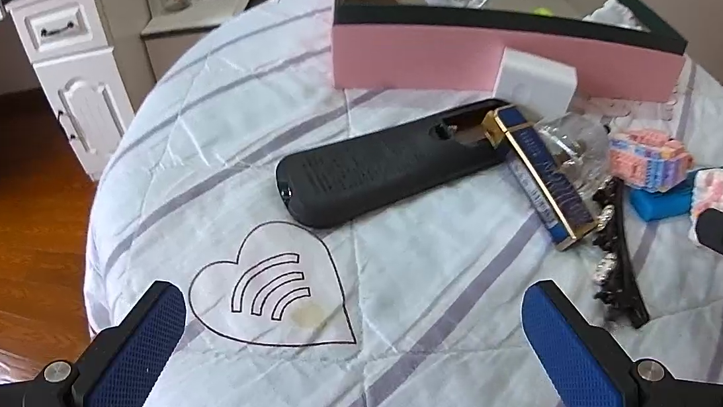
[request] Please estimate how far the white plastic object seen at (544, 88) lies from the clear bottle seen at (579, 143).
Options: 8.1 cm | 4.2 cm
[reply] 4.2 cm
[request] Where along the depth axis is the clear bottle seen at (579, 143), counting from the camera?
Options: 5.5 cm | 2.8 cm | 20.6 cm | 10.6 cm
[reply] 20.6 cm
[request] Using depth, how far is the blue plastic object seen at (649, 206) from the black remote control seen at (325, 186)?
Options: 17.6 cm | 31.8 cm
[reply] 17.6 cm
